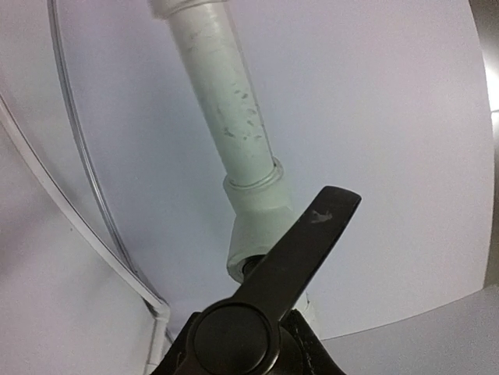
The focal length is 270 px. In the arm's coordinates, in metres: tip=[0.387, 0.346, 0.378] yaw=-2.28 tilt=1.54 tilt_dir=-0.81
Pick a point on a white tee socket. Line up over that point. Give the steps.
White tee socket: pixel (253, 223)
Spot straight below the gripper: left of the picture
Gap right in the picture ~ -0.007 m, ignoring height (the point only appears right of the landing spot because of the viewpoint)
Gap up in the picture ~ 0.049 m
Picture right, in the arm's axes = (cos(yaw), sin(yaw)) = (cos(-2.28), sin(-2.28)) = (-0.651, -0.759)
Picture up, in the arm's axes = (-sin(yaw), cos(yaw)) = (0.759, -0.651)
Move = gap right * picture right + gap up * picture up = -0.007 * (-0.651, -0.759) + 0.049 * (0.759, -0.651) = (0.042, -0.027) m
Goal = tip + move = (0.387, 0.346) + (0.042, -0.027) = (0.429, 0.319) m
Distance to move = sqrt(0.042**2 + (-0.027)**2) = 0.050 m
Lined up before moving (within 0.02 m)? 0.050 >= 0.02, so no
